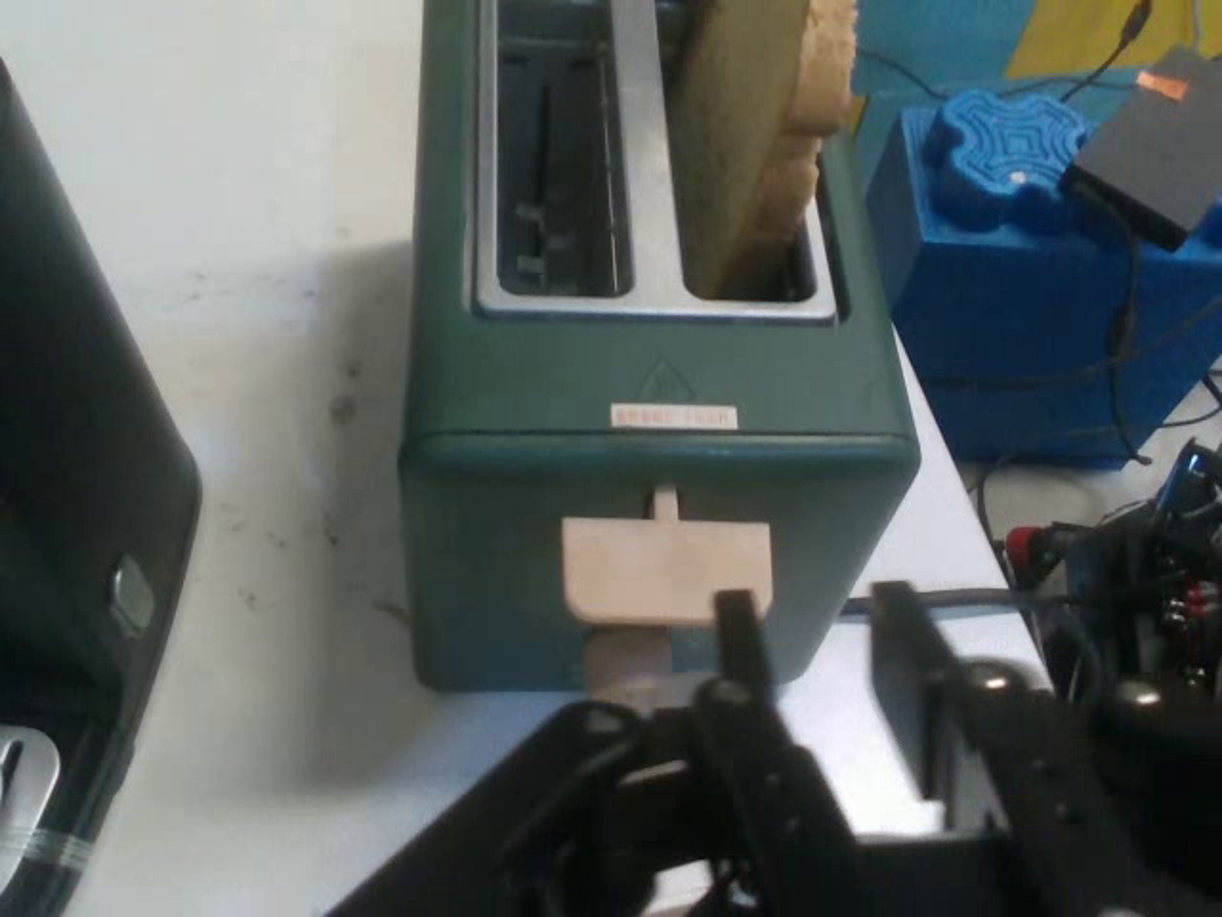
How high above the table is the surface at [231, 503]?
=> 0 millimetres.
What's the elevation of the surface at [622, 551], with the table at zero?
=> 140 millimetres.
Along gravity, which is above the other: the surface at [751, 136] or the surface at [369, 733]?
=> The surface at [751, 136].
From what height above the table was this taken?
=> 375 millimetres.
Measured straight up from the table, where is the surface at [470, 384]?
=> 155 millimetres.
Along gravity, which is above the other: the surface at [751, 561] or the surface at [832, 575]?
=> The surface at [751, 561].
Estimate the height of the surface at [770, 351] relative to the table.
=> 155 millimetres.
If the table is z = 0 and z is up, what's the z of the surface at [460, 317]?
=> 156 millimetres.
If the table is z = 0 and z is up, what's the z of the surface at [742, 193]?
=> 156 millimetres.
